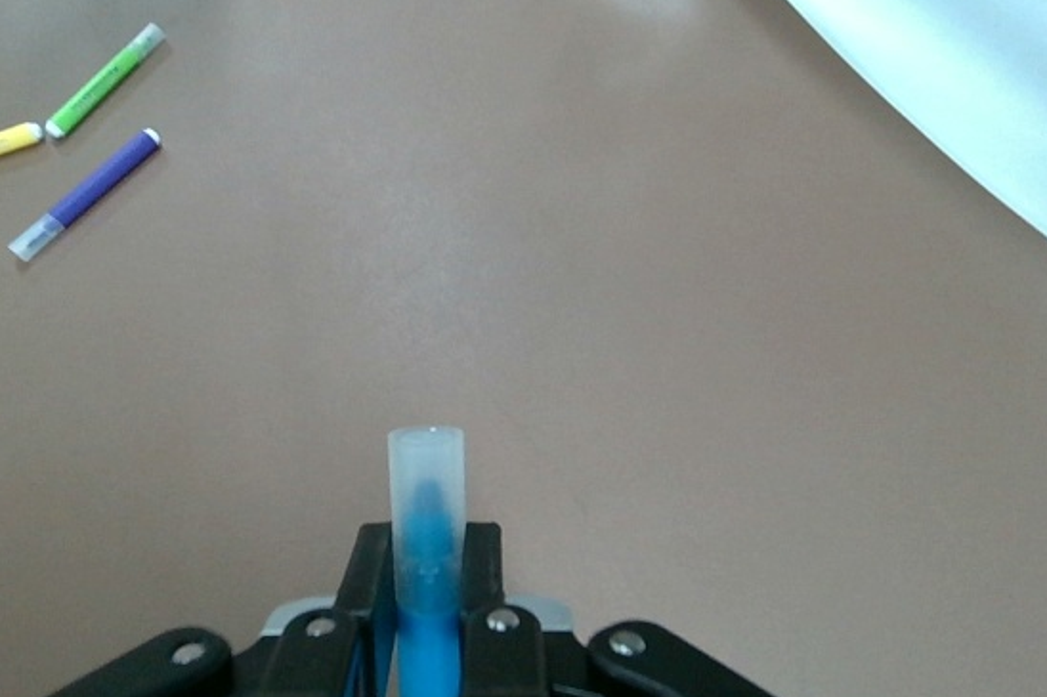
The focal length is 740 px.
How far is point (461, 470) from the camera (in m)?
0.15
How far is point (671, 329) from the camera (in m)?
0.43
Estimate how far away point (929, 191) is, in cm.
46.0
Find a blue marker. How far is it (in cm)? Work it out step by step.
Location: (144, 144)
Opposite edges: (16, 255), (156, 134)
Size in the image = √((156 − 16)² + (255 − 134)²) = 185 px
Real size ≈ 13.1 cm
Depth = focal length × real size ÷ size in the image = 740 × 13.1 ÷ 185 = 52.4 cm
